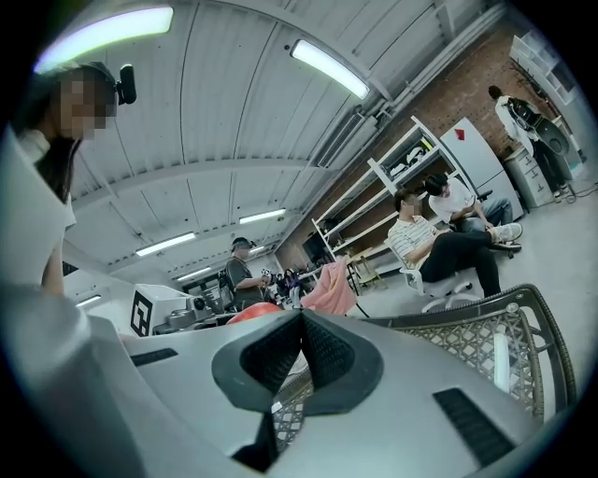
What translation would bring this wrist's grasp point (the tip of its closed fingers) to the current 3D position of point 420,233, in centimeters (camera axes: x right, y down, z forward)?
(100.1, -10.2, 88.1)

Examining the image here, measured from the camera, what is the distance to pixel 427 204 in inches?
75.05

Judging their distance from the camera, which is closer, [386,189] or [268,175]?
[386,189]

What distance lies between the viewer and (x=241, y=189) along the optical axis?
8.379 ft

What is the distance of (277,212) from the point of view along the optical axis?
10.938ft

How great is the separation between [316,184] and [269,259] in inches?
132.10

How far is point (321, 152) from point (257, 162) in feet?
4.169

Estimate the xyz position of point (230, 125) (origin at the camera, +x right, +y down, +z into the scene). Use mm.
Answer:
(-897, -1433, 1372)

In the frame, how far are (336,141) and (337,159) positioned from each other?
1.463 ft

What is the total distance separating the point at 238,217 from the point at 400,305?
3683 millimetres

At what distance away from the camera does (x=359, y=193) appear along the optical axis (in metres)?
2.982

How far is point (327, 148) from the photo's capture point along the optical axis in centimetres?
235.5

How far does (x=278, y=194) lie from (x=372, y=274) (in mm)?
2728

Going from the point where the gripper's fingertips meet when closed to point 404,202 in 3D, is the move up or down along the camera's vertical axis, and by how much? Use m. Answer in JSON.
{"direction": "up", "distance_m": 0.377}

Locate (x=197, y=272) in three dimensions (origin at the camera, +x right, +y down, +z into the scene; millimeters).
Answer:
(-3561, 1110, 4126)

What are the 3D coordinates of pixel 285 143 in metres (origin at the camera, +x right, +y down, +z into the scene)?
(-0.273, -1.602, 2.070)

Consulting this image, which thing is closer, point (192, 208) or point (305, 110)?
point (305, 110)

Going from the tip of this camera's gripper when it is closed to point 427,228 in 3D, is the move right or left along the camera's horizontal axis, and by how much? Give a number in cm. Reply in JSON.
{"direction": "right", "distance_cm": 111.0}

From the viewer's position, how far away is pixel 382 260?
3.028 metres

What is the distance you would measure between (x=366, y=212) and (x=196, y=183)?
11.061 feet

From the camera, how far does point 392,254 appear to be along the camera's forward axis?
2.809 meters

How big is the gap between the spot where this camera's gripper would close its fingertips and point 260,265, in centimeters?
546.1

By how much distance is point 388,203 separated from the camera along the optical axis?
2576 mm

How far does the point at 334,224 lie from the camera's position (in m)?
3.446

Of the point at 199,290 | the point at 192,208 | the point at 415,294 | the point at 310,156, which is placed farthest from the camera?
the point at 199,290

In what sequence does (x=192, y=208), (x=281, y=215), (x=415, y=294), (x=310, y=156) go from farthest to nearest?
(x=281, y=215) → (x=310, y=156) → (x=192, y=208) → (x=415, y=294)

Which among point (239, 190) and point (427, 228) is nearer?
point (427, 228)
